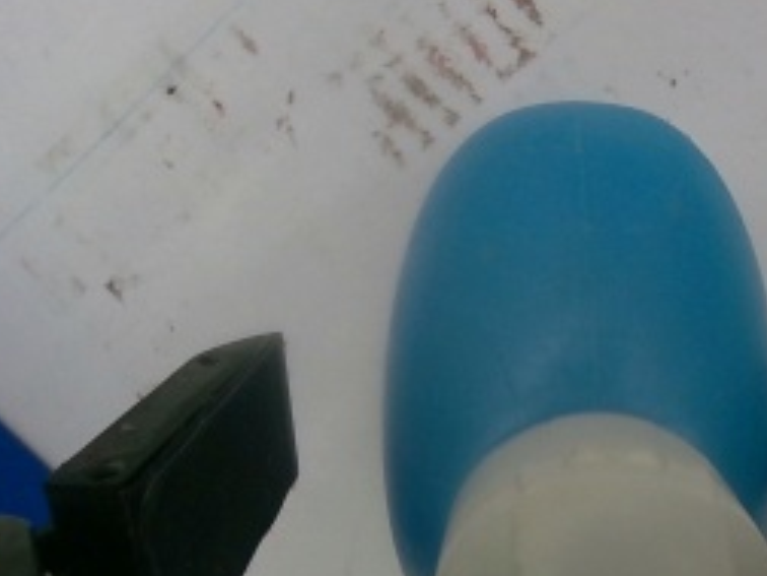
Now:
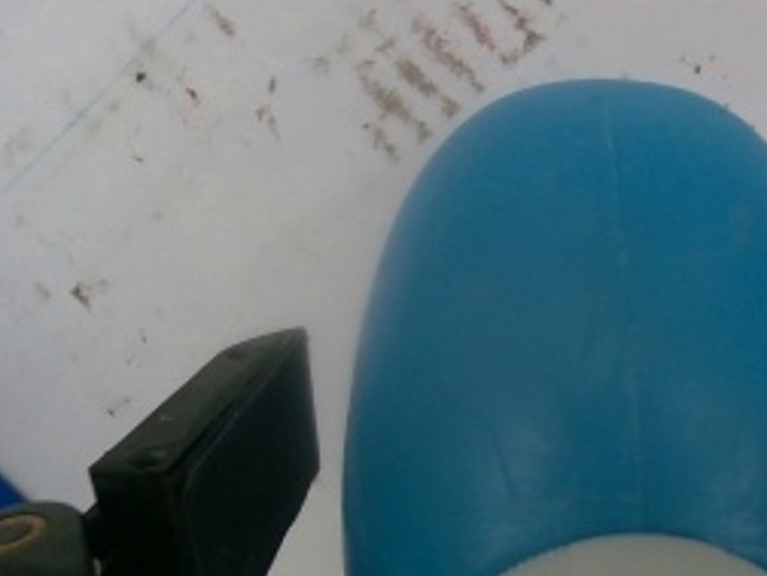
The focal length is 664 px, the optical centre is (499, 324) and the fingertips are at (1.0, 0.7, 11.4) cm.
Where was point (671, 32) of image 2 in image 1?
[649, 49]
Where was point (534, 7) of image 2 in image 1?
[526, 27]
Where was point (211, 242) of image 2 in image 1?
[234, 239]
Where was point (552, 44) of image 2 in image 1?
[543, 60]
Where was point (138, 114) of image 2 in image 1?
[168, 123]
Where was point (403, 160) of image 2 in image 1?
[408, 164]
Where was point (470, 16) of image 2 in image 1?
[469, 36]
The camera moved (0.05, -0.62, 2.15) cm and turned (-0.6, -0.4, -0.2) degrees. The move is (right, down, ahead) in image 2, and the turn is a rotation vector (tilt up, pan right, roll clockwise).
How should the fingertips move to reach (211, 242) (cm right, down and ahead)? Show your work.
Same point in image 1: (234, 239)
Lens distortion: small
Without the rotation = (234, 239) rotated by (0.6, 0.4, 0.2) degrees = (239, 231)
Parallax in x = 239 - 211 = 28 px
Pixels from centre = 239 - 499 = -260 px
Depth = (focal length * move right - pixels from centre * move ahead) / parallax = (664 * 0.05 - (-260) * 2.15) / 28 = (33.2 - (-559)) / 28 = 592.2 / 28 = 21.2 cm
Right of the camera = (x - centre x) * depth / focal length = (211 - 499) * 21.2 / 664 = -9.2 cm
Down from the camera = (y - centre y) * depth / focal length = (242 - 324) * 21.2 / 664 = -2.6 cm
Offset = (right, down, depth) - fingertips = (-9.2, -2.6, 21.2) - (1.0, 0.7, 11.4) = (-10.2, -3.3, 9.8) cm
Between the fingers? no
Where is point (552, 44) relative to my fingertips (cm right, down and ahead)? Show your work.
Same point in image 1: (543, 60)
Lens distortion: small
Without the rotation = (543, 60) rotated by (0.6, 0.4, 0.2) degrees = (549, 52)
Parallax in y = 52 - 44 = 8 px, too small to triangulate
Depth by eye: about 19.4 cm
Right of the camera = (x - centre x) * depth / focal length = (552 - 499) * 19.4 / 664 = 1.5 cm
Down from the camera = (y - centre y) * depth / focal length = (44 - 324) * 19.4 / 664 = -8.2 cm
Offset = (right, down, depth) - fingertips = (1.5, -8.2, 19.4) - (1.0, 0.7, 11.4) = (0.5, -8.9, 8.0) cm
Between the fingers? no
